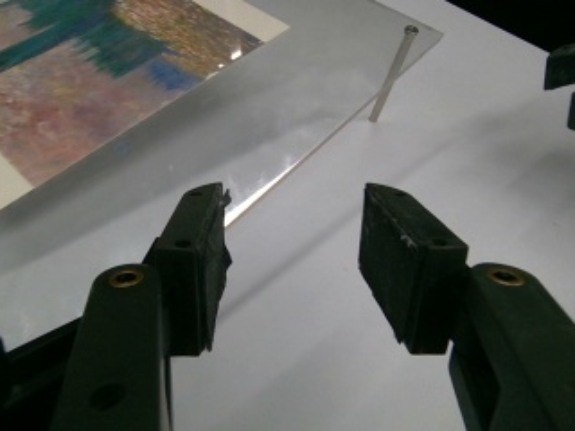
Query: Guess how far the surface at (x=130, y=153) is from the lens. [inches] Digits only.
Result: 8.3
Query: Guess how far the metal pin at (x=392, y=72) is from the lens. [inches] Digits only.
Result: 8.3
Query: Guess how far the surface at (x=496, y=155) is from the lens. [inches] Digits only.
Result: 11.5
Query: Guess how far the surface at (x=335, y=385) is from the lens. [inches] Digits only.
Result: 6.0
Query: Guess how far the surface at (x=311, y=203) is from the lens. [inches] Digits only.
Result: 8.5
Query: Guess how far the surface at (x=394, y=193) is from the lens. [inches] Digits only.
Result: 4.0
Query: Tell me how far into the scene the surface at (x=329, y=315) sits, measured from the camera. [inches] Digits only.
Result: 6.8
Query: What's the camera's distance to the surface at (x=335, y=234), in inches? Digits only.
Result: 8.1
